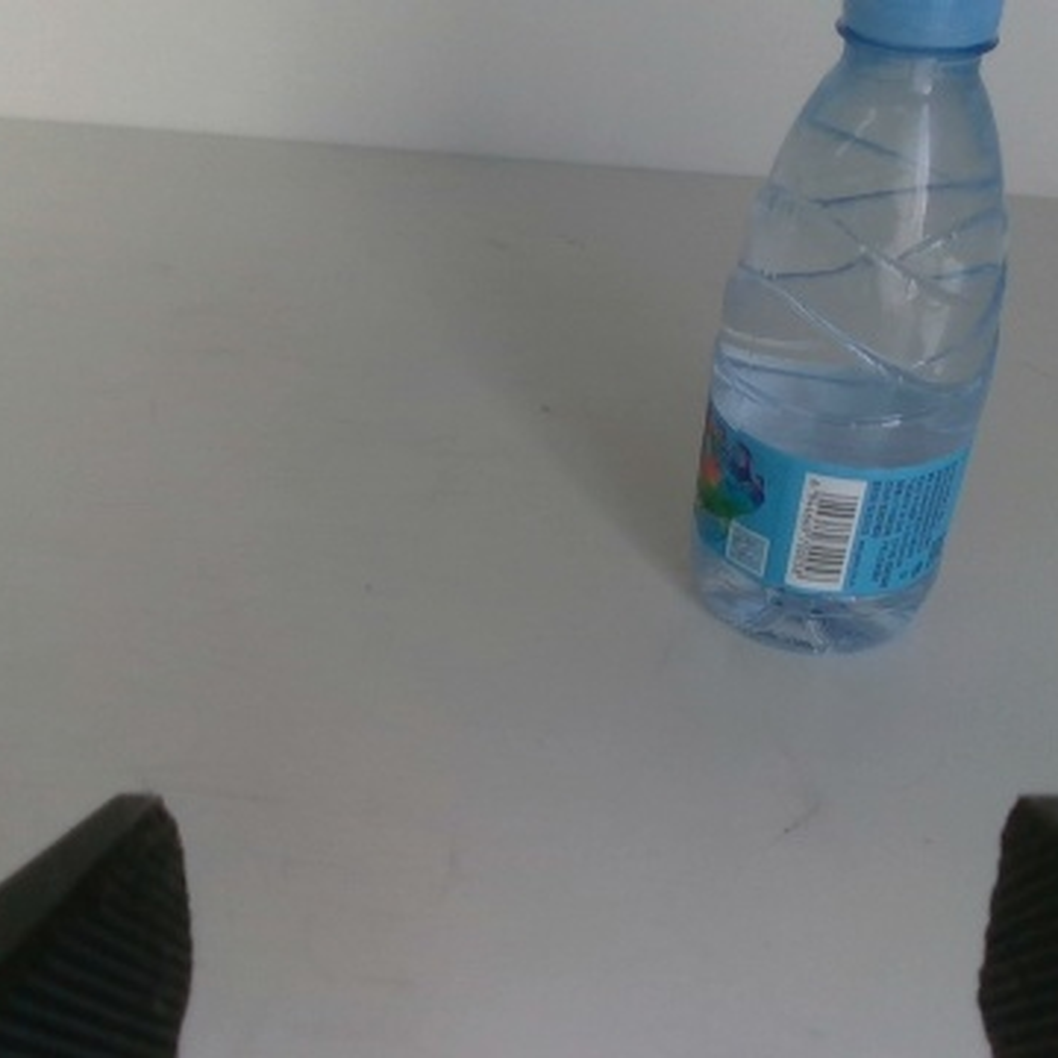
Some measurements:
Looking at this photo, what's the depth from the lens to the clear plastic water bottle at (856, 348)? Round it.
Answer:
About 29 cm
